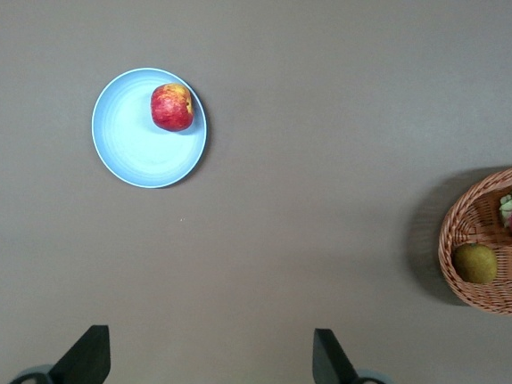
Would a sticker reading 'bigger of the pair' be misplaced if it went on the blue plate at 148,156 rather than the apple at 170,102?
No
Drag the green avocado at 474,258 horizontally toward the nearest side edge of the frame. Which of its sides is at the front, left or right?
Right
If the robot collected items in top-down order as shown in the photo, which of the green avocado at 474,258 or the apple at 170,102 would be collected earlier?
The apple
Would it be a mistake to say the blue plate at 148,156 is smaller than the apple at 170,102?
Yes
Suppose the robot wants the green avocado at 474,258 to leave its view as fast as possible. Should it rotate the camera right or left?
Left
